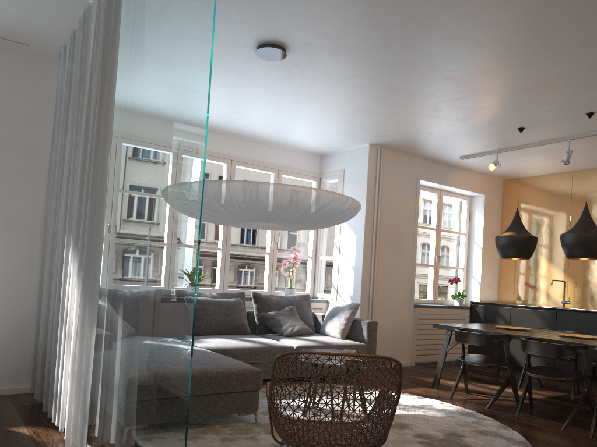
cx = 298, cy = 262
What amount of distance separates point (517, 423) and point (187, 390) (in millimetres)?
3230

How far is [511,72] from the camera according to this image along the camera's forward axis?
405 cm

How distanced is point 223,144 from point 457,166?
10.9 ft

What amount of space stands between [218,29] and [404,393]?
362 centimetres

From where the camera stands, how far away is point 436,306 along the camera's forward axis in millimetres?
7119

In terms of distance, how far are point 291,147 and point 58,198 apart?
3.61m

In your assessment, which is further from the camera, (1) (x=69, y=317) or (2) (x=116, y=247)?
(1) (x=69, y=317)

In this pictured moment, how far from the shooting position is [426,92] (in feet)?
15.0

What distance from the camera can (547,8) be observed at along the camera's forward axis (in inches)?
122

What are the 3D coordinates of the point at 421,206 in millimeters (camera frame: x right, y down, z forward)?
(12320, -5619, 51758)

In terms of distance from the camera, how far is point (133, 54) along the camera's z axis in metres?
2.86

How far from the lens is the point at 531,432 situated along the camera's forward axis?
3953mm

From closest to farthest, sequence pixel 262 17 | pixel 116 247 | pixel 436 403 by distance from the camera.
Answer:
pixel 116 247
pixel 262 17
pixel 436 403

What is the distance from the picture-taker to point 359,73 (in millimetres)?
4251

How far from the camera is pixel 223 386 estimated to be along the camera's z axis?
3495 mm

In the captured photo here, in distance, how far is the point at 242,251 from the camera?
6.44 metres

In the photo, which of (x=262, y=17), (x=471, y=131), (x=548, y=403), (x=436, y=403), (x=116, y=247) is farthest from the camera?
(x=471, y=131)

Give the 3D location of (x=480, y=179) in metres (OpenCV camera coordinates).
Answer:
(2.70, -1.23, 7.67)

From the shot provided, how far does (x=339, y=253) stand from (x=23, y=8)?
4314mm

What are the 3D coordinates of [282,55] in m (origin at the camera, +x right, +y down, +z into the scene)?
(-0.12, -1.57, 3.92)

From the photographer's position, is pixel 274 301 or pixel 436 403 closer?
pixel 436 403

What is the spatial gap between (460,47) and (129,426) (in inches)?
129

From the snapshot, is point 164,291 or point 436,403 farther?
point 436,403
